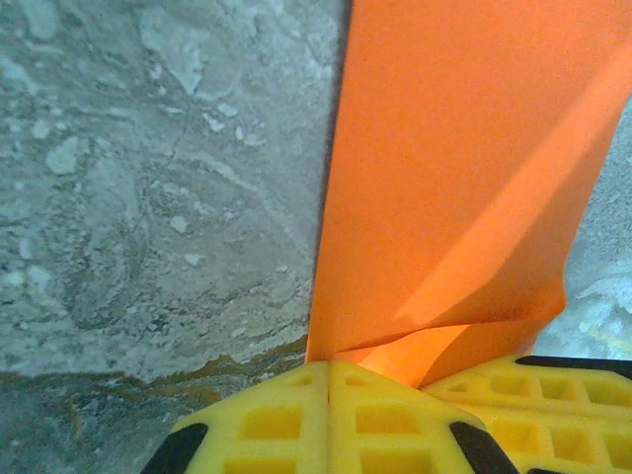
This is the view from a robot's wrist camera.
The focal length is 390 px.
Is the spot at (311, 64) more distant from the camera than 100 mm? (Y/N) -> N
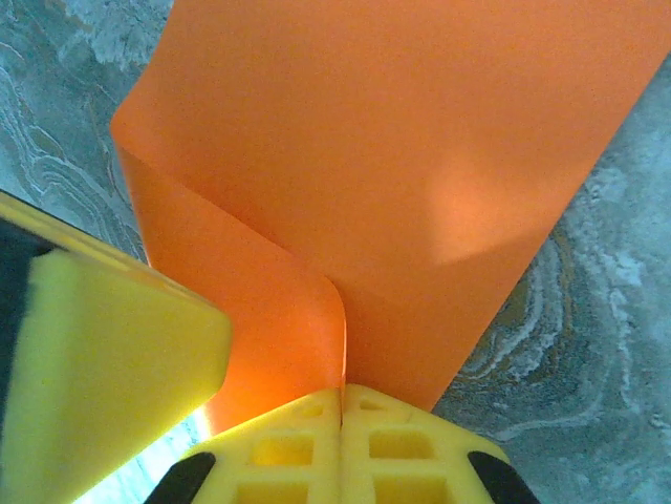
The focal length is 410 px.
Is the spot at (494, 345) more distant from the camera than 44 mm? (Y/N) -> Y
